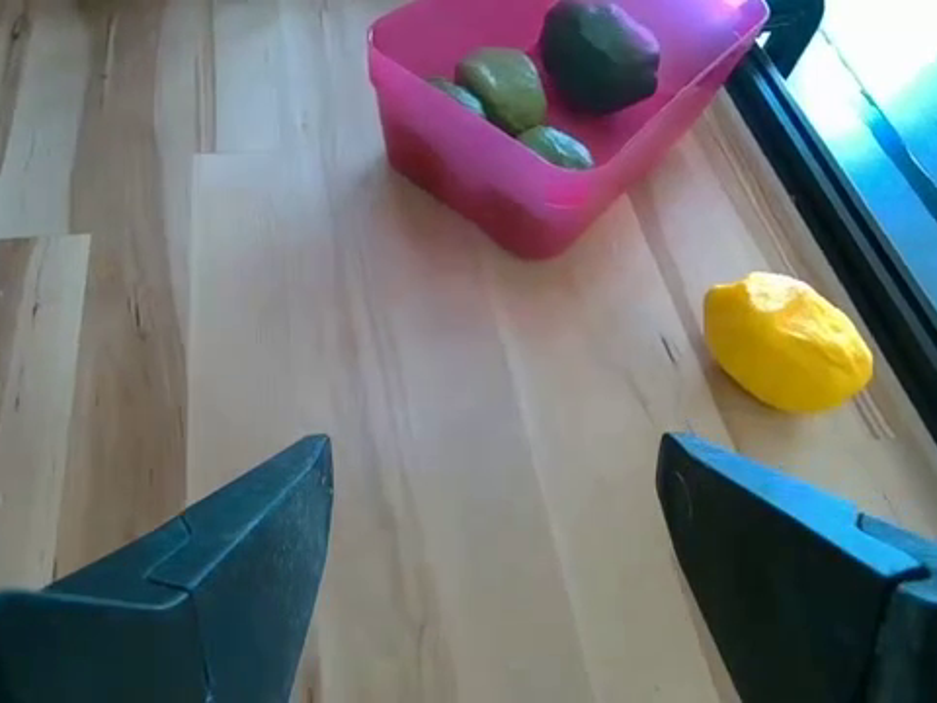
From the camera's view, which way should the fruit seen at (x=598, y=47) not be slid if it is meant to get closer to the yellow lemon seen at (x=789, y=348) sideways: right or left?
left
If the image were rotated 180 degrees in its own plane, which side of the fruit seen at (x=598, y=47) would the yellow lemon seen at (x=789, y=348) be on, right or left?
left
